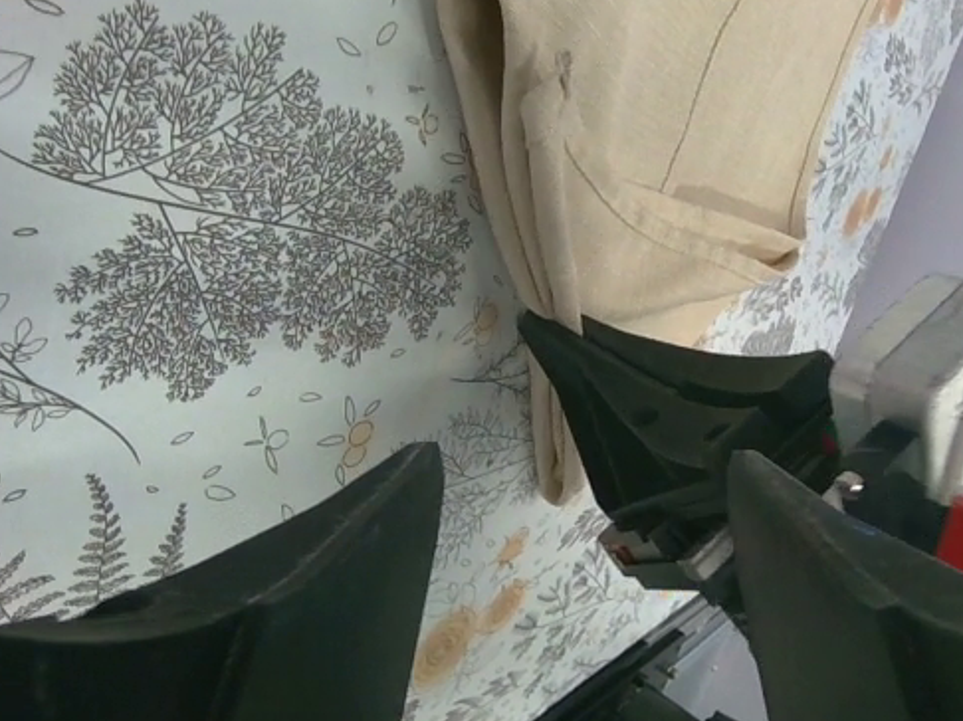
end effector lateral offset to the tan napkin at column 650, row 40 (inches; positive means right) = 0.9
